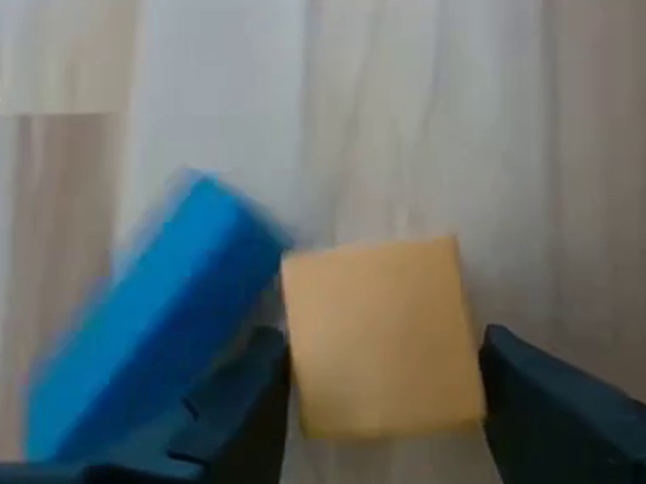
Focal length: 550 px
Does pixel x=510, y=316 lie beyond 55 millimetres of the camera?

yes

Guess how far the orange block near x=380, y=336 is from the lens. (in millimetres) A rough figure will do. Spell it out.

eighty-nine millimetres

Of the two, pixel x=471, y=80 and pixel x=282, y=378, which one is farther back?

pixel x=471, y=80

Distance between pixel x=510, y=316 and the orange block near x=380, y=336 please
(in millimetres) A rough figure will do. Spell it out.

thirty-five millimetres

Need depth of pixel x=382, y=339 from the camera. (in millimetres) A rough figure will do. Spell it out.

eighty-nine millimetres

Tell me how much more distant pixel x=32, y=328 is than the blue block near x=150, y=328. (in millimetres) A rough figure will do. Spell it out.

twenty-six millimetres

